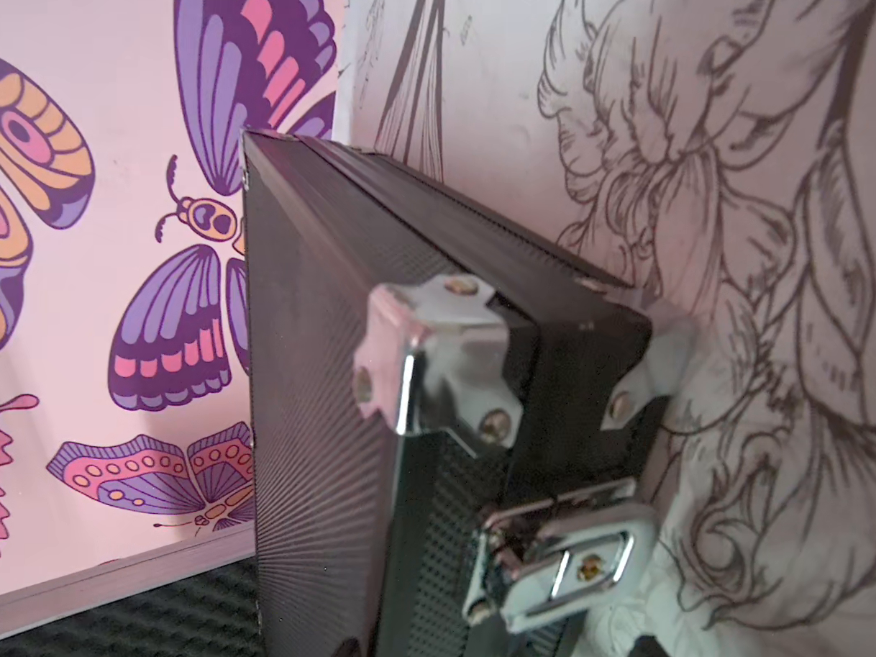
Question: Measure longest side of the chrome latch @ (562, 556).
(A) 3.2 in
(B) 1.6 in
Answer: (B) 1.6 in

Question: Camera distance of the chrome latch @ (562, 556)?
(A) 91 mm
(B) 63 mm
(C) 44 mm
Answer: (A) 91 mm

